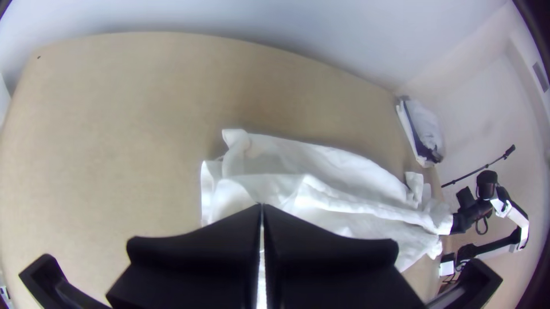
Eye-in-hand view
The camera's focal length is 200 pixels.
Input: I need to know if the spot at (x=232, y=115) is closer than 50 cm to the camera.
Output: Yes
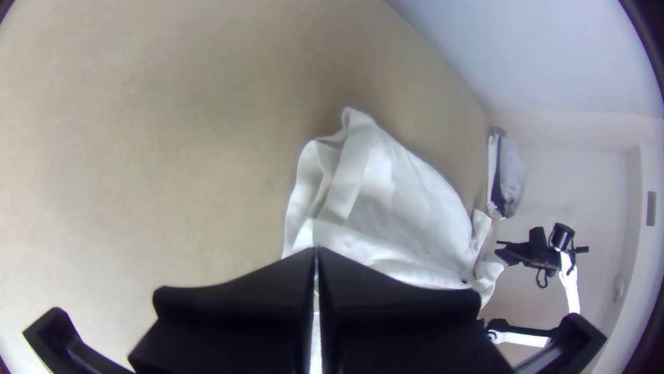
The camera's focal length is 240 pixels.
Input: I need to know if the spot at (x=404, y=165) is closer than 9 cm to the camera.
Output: No
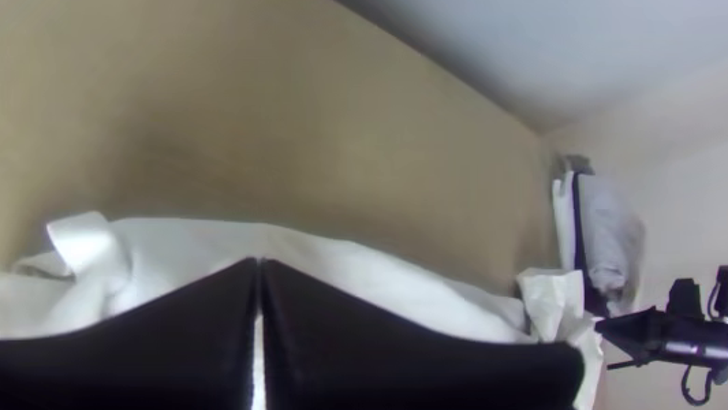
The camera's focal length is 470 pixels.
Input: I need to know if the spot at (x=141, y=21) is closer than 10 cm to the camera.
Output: No
